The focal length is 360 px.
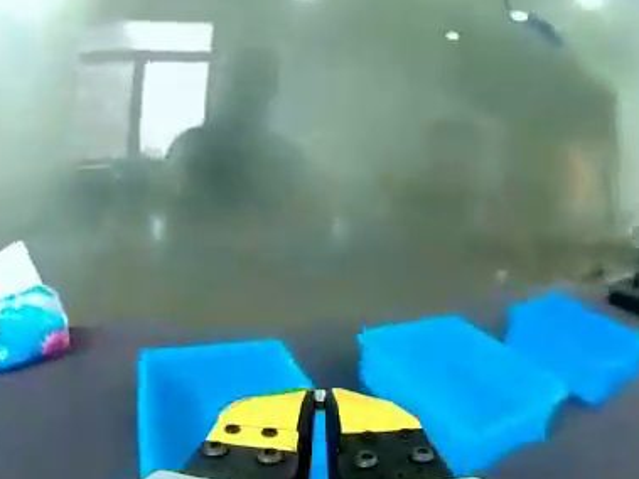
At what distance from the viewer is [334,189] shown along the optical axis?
1.435 ft

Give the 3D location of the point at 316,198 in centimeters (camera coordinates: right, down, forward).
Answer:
(-0.4, -5.0, 43.1)

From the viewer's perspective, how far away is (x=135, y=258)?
0.371m

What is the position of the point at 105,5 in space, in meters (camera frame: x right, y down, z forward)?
(-0.244, -0.264, 0.286)

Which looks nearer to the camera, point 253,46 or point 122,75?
point 122,75

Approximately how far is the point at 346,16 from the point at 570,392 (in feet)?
1.668

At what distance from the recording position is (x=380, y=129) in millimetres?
440

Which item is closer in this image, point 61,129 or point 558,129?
point 61,129

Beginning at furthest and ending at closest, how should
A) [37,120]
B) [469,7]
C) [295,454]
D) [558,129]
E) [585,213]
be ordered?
1. [585,213]
2. [558,129]
3. [469,7]
4. [37,120]
5. [295,454]

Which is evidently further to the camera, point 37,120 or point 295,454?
point 37,120

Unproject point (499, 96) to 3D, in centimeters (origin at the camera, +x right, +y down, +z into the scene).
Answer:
(29.5, -23.4, 50.0)

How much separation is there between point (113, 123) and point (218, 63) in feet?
0.439

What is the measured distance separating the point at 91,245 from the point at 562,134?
0.811 m

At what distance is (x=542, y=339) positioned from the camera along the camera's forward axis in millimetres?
329

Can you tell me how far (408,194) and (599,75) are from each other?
0.663 m

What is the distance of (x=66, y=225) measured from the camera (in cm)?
33.2

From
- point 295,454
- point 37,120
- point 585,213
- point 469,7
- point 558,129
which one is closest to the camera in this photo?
point 295,454

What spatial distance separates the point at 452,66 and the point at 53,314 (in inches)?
23.25

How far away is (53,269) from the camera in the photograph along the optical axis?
0.335 metres

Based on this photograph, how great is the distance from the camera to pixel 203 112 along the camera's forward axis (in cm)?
36.1

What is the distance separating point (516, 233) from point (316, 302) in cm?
39.0

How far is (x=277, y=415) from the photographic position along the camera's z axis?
3.40 inches

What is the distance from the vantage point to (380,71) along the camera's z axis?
422mm
